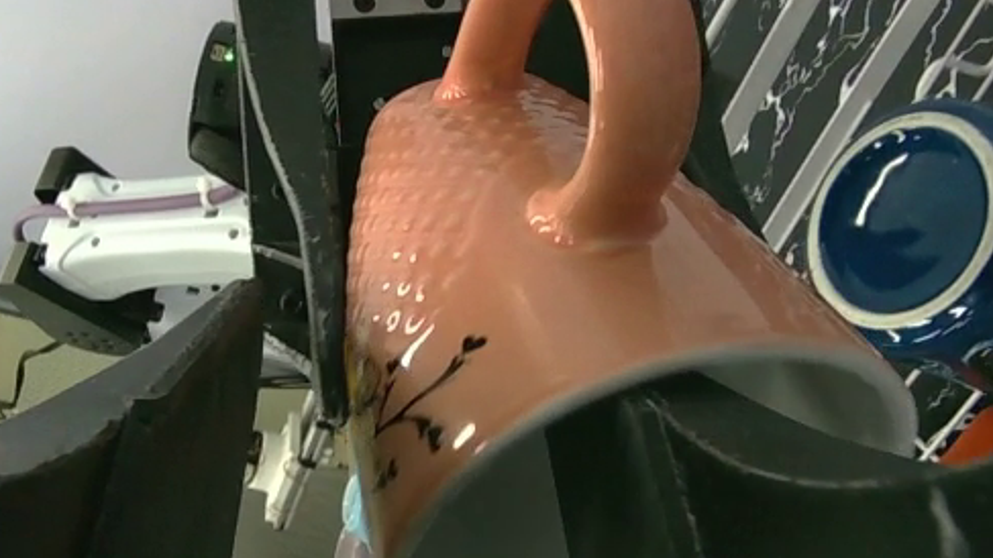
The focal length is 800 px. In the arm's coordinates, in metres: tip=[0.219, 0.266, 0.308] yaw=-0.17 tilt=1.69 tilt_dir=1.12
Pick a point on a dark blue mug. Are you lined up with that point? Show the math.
Dark blue mug: pixel (926, 235)
Where the gripper would land if lowered vertically: (392, 291)
Error right in the image ≈ 0.025 m
Error up in the image ≈ 0.074 m
Image right, in the arm's axes = (cos(yaw), sin(yaw)) = (cos(-0.17), sin(-0.17)) = (0.986, -0.169)
Image up, in the arm's axes = (-sin(yaw), cos(yaw)) = (0.169, 0.986)
Move = error right × image right + error up × image up = 0.025 × (0.986, -0.169) + 0.074 × (0.169, 0.986) = (0.037, 0.069) m
Target = tip + move = (0.219, 0.266) + (0.037, 0.069) = (0.256, 0.335) m
Length of the move = √(0.037² + 0.069²) = 0.078 m
Lined up (within 0.02 m)? 0.078 ≥ 0.02, so no
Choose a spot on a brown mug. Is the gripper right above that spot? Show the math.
Brown mug: pixel (541, 269)
Where the gripper would land if lowered vertically: (392, 291)
Error right in the image ≈ 0.035 m
Error up in the image ≈ -0.030 m (as if seen from straight overhead; perspective puts the point's pixel above the landing spot)
Image right, in the arm's axes = (cos(yaw), sin(yaw)) = (cos(-0.17), sin(-0.17)) = (0.986, -0.169)
Image up, in the arm's axes = (-sin(yaw), cos(yaw)) = (0.169, 0.986)
Move = error right × image right + error up × image up = 0.035 × (0.986, -0.169) + (-0.030) × (0.169, 0.986) = (0.029, -0.035) m
Target = tip + move = (0.219, 0.266) + (0.029, -0.035) = (0.248, 0.231) m
Length of the move = √(0.029² + (-0.035)²) = 0.045 m
Lined up (within 0.02 m)? 0.045 ≥ 0.02, so no
